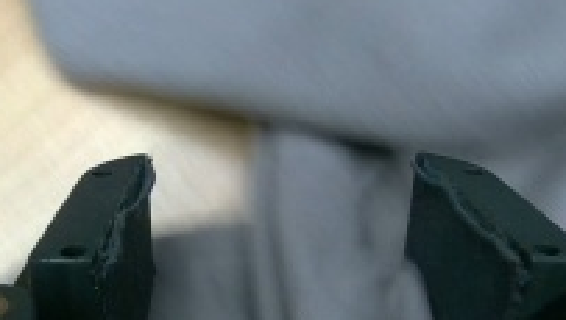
**Quick one: depth of the grey cloth located at x=486, y=23, in centimetres?**
It's roughly 11.6 cm from the lens.

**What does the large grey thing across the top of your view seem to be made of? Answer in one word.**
Fabric

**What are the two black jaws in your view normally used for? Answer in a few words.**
Gripping and holding objects

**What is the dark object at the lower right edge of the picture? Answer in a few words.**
One of your gripper's fingers

**What is the depth value of point x=65, y=79, in centimetres?**
Close to 12.8 cm.

**Estimate the camera's range to point x=188, y=251. I need it in centimetres.**
Point x=188, y=251 sits about 10.0 cm away.

